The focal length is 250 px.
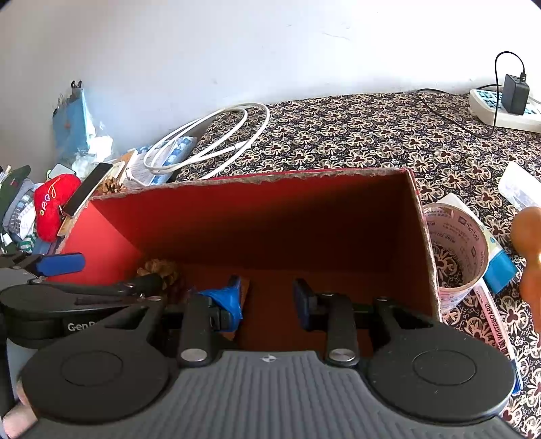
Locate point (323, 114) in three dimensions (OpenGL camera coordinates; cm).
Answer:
(9.6, 19.3, -42.5)

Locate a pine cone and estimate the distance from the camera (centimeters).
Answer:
(160, 270), 24.8 centimeters

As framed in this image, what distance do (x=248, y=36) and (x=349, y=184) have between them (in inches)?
17.43

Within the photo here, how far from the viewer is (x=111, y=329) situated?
2.23 inches

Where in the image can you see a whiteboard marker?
[497, 324]

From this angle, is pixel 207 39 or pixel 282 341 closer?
pixel 282 341

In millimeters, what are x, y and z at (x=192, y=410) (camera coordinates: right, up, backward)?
(-15, -36, -36)

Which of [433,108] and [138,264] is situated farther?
[433,108]

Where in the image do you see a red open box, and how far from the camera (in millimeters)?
(270, 216), 185 millimeters

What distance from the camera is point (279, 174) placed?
0.154m

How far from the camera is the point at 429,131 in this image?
0.324 m

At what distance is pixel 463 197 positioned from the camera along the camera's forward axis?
0.782 feet

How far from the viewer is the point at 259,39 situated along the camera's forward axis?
16.01 inches

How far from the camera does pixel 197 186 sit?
0.570 feet

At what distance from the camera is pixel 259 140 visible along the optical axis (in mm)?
419

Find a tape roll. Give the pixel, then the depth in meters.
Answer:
(453, 250), 0.198 meters

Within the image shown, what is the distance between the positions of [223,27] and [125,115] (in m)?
0.382

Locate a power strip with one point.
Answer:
(500, 108)

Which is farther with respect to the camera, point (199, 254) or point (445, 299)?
point (199, 254)

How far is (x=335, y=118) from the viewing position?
407 millimetres

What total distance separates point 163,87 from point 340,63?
0.414 m

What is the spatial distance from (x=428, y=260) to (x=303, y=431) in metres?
0.088
